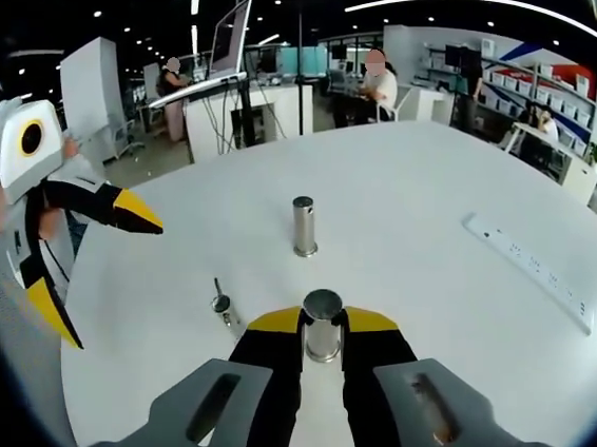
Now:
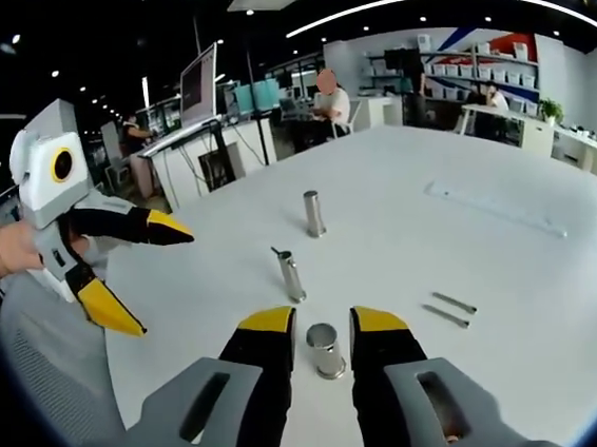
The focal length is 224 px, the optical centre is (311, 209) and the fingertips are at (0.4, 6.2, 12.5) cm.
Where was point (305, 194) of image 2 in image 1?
[296, 201]
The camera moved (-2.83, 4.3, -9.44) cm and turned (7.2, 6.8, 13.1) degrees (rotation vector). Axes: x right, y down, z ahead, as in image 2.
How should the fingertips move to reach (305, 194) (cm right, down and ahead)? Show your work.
Match in image 1: (296, 201)
Lens distortion: small
With the camera's turn undone = (296, 201) rotated by (-7.2, -6.8, -13.1) degrees = (271, 236)
Disparity in y = 236 - 194 = 42 px
Pixels from centre = 236 - 209 = 27 px
Depth = (focal length × move down - pixels from centre × move ahead) / disparity = (224 × 4.3 - 27 × (-9.44)) / 42 = (963.2 - (-254.88)) / 42 = 1218.08 / 42 = 29.0 cm
Right of the camera = (x - centre x) × depth / focal length = (305 - 311) × 29.0 / 224 = -0.8 cm
Down from the camera = (y - centre y) × depth / focal length = (194 - 209) × 29.0 / 224 = -1.9 cm
Offset = (right, down, depth) - fingertips = (-0.8, -1.9, 29.0) - (0.4, 6.2, 12.5) = (-1.2, -8.1, 16.5) cm
Would closing now pinch that exact spot? no
